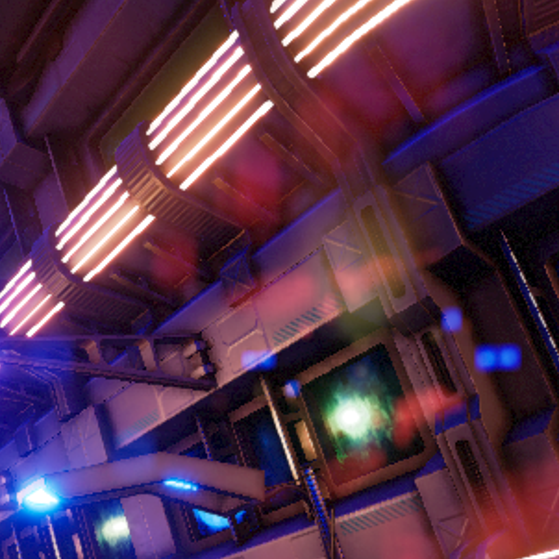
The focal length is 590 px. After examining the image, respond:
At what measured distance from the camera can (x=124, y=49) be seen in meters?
8.32

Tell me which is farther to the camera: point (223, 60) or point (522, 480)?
point (223, 60)

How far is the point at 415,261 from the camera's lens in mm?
4548

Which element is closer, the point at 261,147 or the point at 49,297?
the point at 261,147

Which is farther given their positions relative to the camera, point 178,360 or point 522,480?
point 178,360

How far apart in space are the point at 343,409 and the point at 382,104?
3015 millimetres

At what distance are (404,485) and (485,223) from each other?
238cm

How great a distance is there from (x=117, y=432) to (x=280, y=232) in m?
3.55

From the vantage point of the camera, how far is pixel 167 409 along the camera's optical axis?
6988 mm

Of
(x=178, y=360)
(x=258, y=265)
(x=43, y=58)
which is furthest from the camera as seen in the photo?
(x=43, y=58)

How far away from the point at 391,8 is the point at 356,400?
3553 millimetres

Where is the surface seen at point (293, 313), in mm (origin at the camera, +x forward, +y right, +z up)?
(5755, 162, -354)

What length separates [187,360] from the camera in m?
6.76

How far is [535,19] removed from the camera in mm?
4742

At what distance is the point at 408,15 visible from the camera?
470 cm

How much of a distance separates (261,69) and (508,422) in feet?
11.3

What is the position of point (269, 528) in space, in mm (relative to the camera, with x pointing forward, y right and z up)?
(6355, -101, -2781)

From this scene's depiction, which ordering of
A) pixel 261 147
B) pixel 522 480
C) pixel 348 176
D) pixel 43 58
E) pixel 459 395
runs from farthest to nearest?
1. pixel 43 58
2. pixel 261 147
3. pixel 348 176
4. pixel 459 395
5. pixel 522 480

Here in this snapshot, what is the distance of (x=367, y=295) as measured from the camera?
5019mm

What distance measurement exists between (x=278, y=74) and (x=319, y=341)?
237 cm

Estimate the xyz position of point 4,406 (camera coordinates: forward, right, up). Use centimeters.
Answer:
(922, -399, -194)

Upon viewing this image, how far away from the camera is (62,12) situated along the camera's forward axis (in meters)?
8.38

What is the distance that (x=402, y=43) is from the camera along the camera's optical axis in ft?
16.0
